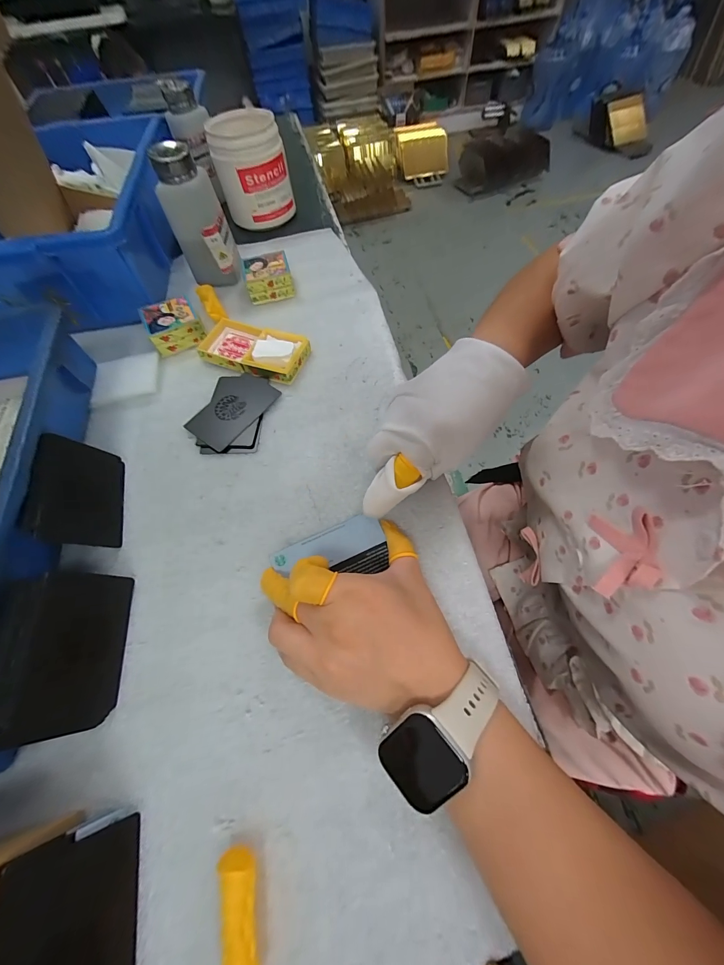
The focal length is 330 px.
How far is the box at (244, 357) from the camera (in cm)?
35.2
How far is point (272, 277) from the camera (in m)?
0.392
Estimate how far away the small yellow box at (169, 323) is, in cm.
37.2
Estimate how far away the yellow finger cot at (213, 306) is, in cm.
39.2
